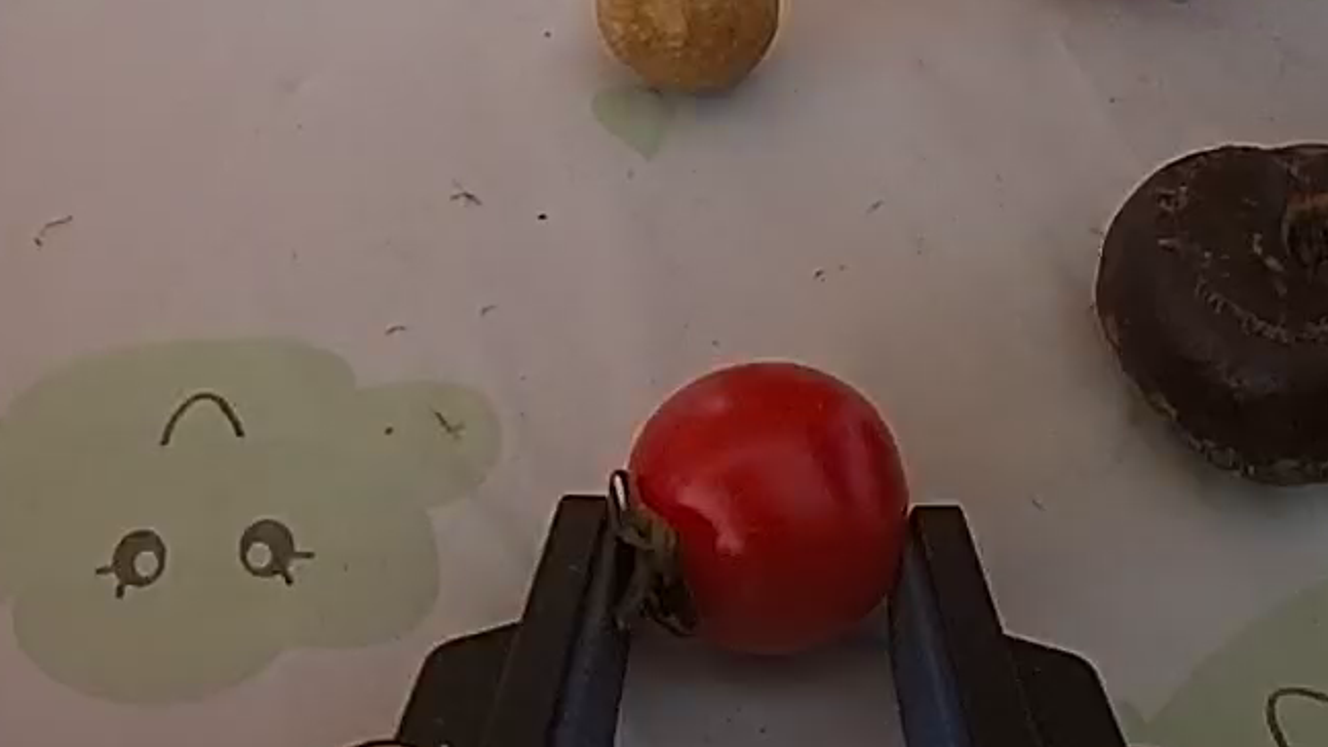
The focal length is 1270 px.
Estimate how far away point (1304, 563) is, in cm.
13.2
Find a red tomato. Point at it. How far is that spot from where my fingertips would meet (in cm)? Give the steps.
Where the fingertips would meet: at (749, 538), depth ≈ 13.1 cm
Red tomato: at (766, 468), depth ≈ 11.0 cm
Forward = object depth - fingertip depth = 11.0 - 13.1 = -2.1 cm
Right of the fingertips ≈ 0.2 cm
Down from the fingertips ≈ -1.2 cm
Distance = √(forward² + right² + down²) = √((-2.1)² + 0.2² + (-1.2)²) = 2.4 cm
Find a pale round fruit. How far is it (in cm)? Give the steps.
Position in the image: (686, 7)
Edges: (596, 4), (778, 4)
Span in pixels = 778 - 596 = 182 px
Real span ≈ 2.4 cm
Depth = focal length × real span / span in pixels = 1270 × 2.4 / 182 = 16.7 cm
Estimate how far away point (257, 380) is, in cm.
13.7
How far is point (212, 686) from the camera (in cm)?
11.2
